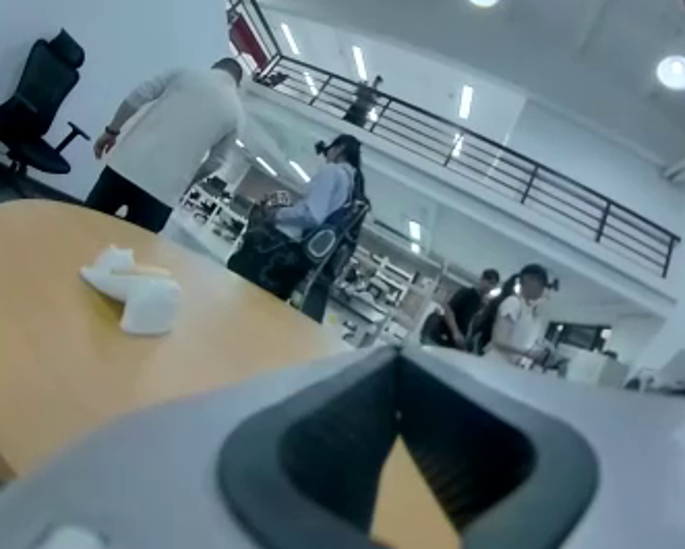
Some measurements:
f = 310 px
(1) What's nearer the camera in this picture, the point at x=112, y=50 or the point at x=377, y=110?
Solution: the point at x=112, y=50
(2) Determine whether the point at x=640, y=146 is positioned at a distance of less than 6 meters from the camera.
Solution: yep
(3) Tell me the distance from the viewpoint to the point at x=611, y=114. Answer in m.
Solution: 3.07 meters
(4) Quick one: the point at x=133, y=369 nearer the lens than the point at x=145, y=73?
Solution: yep
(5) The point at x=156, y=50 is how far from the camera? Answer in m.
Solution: 1.90 meters
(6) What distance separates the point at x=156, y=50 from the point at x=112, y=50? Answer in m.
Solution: 0.38 meters
